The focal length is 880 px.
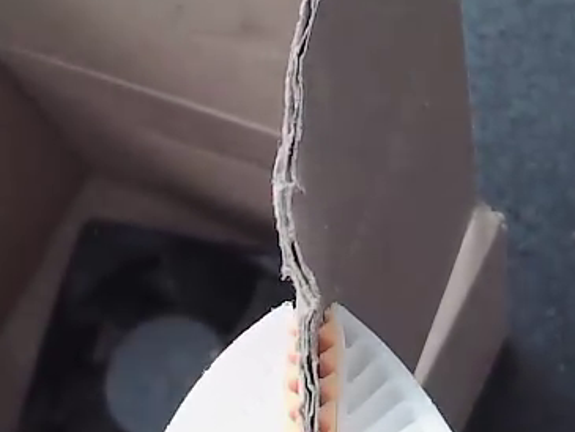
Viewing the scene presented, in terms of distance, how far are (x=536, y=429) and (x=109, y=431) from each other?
0.139 metres

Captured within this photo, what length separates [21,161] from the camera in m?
0.294

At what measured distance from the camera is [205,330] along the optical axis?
0.939ft

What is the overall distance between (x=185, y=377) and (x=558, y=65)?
0.556 ft

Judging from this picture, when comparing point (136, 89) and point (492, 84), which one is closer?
point (136, 89)

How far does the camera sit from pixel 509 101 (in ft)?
0.965

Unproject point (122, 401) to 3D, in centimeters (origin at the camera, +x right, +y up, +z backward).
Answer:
(-5.6, -6.3, -28.2)

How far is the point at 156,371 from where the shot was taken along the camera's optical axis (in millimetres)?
284

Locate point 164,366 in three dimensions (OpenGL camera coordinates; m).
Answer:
(-0.041, -0.050, -0.284)

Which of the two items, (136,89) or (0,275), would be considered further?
(0,275)

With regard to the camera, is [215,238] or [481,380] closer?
[481,380]

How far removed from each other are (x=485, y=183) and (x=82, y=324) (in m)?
0.147

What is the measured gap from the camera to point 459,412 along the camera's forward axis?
0.789 ft

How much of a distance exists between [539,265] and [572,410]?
4.9cm

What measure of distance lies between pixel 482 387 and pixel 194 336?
9.6 centimetres

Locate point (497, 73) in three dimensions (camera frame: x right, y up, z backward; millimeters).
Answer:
(75, 51, -300)

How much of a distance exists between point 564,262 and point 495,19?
0.326 ft

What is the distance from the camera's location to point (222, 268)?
0.294 m

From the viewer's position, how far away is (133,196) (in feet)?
1.052

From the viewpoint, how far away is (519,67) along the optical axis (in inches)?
11.76

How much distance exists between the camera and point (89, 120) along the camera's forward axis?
281mm
